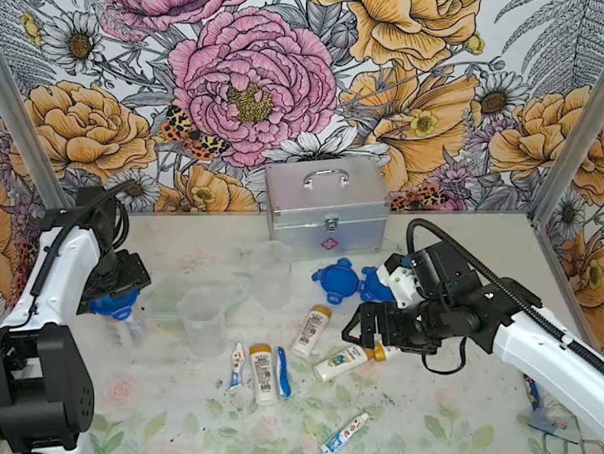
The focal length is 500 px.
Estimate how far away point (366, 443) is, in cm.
88.2
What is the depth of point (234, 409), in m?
0.918
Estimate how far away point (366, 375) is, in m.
0.966
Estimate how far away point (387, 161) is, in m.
1.158
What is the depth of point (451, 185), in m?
1.219
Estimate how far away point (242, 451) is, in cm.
87.0
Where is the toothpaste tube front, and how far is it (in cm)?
(333, 442), 87.1 cm
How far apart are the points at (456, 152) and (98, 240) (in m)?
0.828
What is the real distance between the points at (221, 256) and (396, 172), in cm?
45.6
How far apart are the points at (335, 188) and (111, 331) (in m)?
0.542
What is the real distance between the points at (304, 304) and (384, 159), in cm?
38.3
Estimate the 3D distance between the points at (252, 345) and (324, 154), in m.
0.462
